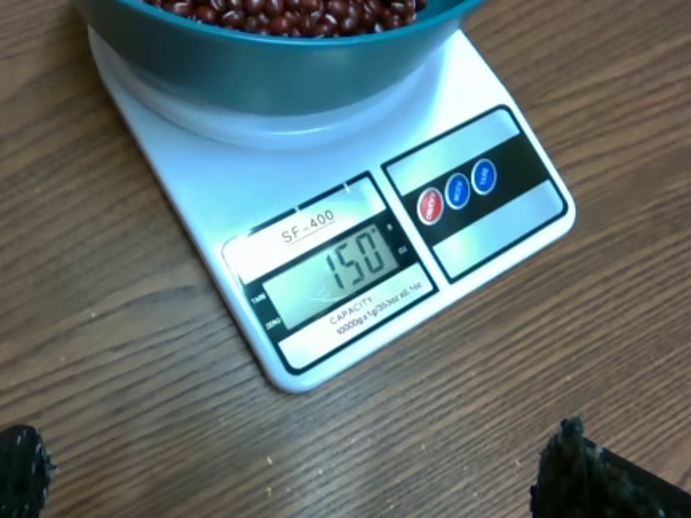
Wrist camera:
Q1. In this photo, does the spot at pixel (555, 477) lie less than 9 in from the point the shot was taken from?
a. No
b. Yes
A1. b

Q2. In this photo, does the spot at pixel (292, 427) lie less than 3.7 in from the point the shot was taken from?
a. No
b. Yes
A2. a

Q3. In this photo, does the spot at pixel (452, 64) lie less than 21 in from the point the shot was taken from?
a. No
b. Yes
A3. b

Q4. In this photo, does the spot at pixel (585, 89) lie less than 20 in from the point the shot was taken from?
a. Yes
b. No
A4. a

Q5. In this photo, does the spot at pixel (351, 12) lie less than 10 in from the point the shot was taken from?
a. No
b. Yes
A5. b

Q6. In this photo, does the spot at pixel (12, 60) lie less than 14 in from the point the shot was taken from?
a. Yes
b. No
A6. a

